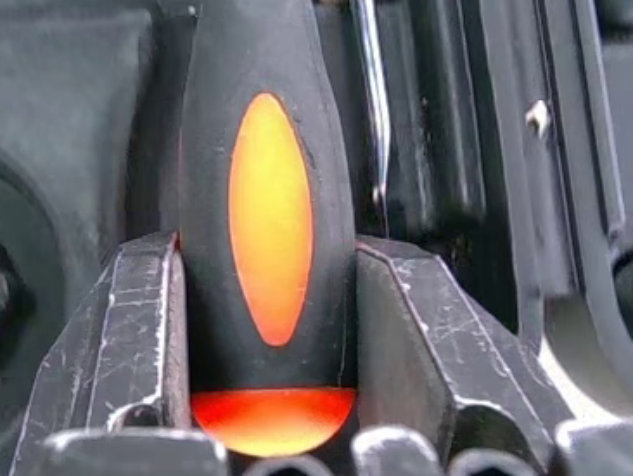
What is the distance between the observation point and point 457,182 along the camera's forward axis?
0.123 metres

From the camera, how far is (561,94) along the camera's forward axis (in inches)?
4.80

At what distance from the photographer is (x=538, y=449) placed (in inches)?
2.28

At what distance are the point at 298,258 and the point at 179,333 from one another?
1.8 centimetres

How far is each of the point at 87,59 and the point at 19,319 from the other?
0.045 metres

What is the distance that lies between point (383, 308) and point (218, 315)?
0.019 metres

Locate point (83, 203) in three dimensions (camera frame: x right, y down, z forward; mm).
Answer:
(-37, -6, 106)

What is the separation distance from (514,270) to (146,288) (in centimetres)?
6.4

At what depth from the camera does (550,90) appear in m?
0.123

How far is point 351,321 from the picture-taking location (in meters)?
0.087

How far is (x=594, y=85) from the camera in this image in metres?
0.123

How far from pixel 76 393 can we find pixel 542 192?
0.283 feet

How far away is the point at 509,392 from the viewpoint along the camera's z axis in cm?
6.3

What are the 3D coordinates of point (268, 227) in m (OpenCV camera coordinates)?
(-0.006, -0.001, 0.084)

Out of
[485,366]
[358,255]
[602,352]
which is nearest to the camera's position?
[485,366]

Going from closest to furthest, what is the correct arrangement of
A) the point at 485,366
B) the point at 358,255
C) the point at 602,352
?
1. the point at 485,366
2. the point at 358,255
3. the point at 602,352

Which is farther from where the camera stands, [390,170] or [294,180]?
[390,170]

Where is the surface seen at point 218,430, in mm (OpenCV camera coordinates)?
(-11, 22, 80)

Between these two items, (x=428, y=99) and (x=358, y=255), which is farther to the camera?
(x=428, y=99)

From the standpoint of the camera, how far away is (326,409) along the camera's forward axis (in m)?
0.082

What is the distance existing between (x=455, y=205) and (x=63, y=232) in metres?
0.066

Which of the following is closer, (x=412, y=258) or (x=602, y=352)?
(x=412, y=258)

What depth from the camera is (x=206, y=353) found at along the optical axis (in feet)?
0.272
